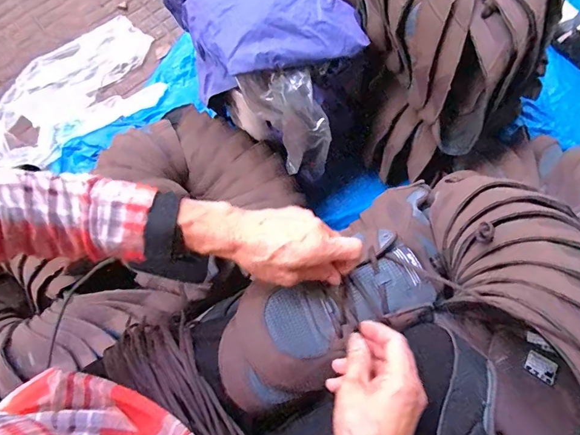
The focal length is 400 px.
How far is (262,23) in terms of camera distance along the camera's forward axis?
600 mm

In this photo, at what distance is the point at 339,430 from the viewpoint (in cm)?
29.8

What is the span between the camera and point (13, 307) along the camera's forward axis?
2.379 ft

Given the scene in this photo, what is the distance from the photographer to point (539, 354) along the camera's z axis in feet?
1.313

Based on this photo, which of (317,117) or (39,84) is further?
(39,84)

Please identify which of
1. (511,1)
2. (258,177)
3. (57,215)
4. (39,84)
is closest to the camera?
(57,215)

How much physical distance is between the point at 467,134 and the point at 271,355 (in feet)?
1.644

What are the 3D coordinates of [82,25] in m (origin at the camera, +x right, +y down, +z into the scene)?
(-0.562, -0.522, 1.095)

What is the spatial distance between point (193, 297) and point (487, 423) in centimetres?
46.0

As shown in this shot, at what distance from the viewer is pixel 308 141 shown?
0.700m

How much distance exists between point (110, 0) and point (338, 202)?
0.854 metres

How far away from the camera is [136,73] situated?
1.010 metres

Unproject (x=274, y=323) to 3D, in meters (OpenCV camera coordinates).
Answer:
(-0.015, 0.102, 0.384)

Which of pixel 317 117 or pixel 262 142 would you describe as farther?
pixel 262 142

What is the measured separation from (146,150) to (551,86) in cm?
90.9

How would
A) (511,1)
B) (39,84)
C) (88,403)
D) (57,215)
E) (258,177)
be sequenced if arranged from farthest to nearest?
(39,84)
(258,177)
(511,1)
(88,403)
(57,215)

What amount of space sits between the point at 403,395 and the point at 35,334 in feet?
2.110

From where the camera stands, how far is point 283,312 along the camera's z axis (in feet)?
1.271

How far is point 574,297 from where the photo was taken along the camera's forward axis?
0.388 metres

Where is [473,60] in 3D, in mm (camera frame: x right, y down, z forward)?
(272, -231, 598)

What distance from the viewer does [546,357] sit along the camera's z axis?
1.316ft

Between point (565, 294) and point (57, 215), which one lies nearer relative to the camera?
point (57, 215)

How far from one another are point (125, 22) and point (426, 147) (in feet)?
2.680
